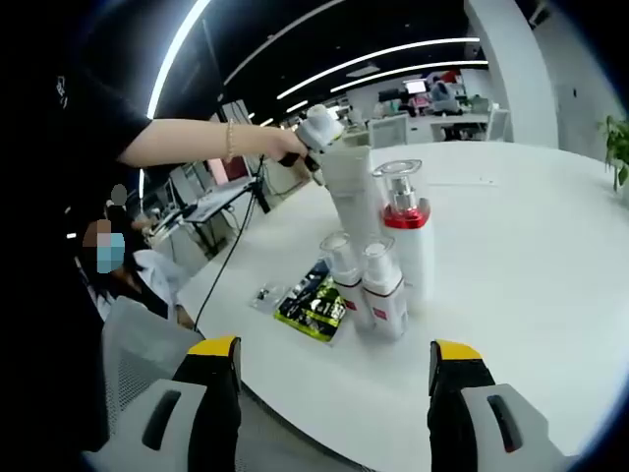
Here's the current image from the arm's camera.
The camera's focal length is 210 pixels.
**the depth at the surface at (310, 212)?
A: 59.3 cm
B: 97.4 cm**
A

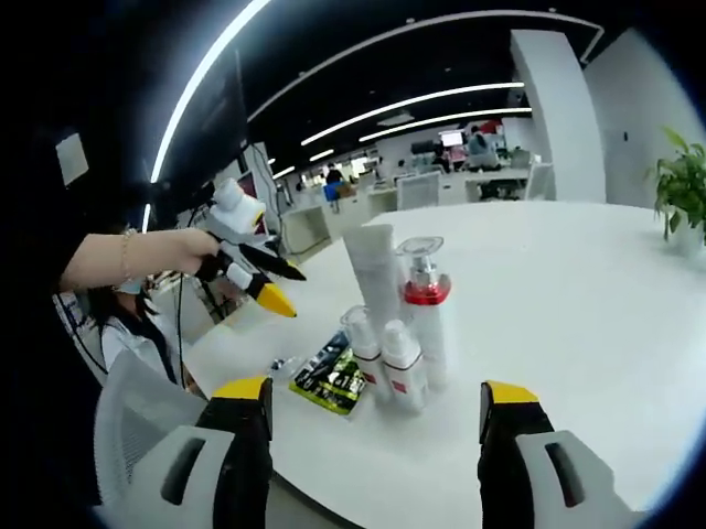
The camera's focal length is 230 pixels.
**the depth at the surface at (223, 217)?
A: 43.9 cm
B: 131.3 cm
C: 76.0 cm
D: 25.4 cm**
D

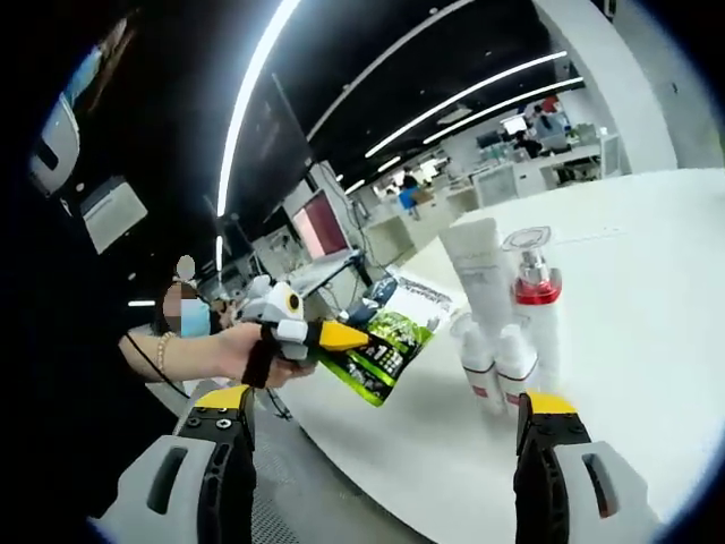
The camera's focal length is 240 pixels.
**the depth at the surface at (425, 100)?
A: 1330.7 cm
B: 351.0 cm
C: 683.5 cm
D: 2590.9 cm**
B

